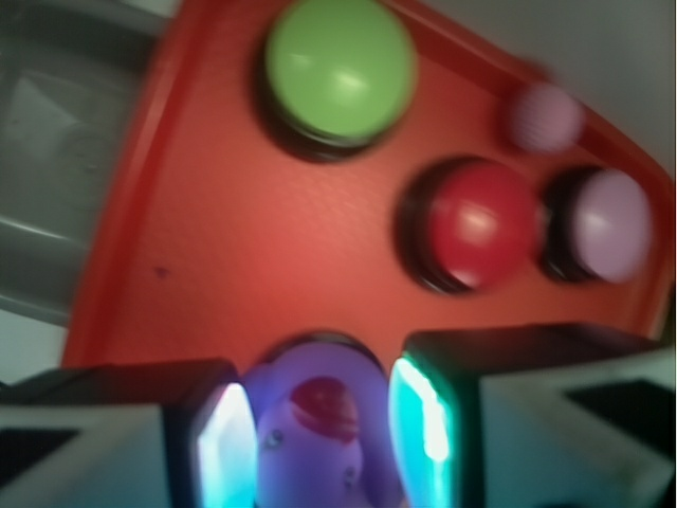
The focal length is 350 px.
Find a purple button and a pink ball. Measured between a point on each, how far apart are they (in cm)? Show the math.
Purple button: pixel (318, 359), depth ≈ 17.8 cm
Pink ball: pixel (542, 118), depth ≈ 19.6 cm
Offset in the image plane ≈ 18.7 cm
Depth offset = 19.6 - 17.8 = 1.8 cm
Straight-line distance = √(offset in the image plane² + depth offset²) = √(18.7² + 1.8²) = 18.8 cm
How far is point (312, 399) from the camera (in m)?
0.167
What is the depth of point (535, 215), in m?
0.197
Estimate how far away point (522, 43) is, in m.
0.202
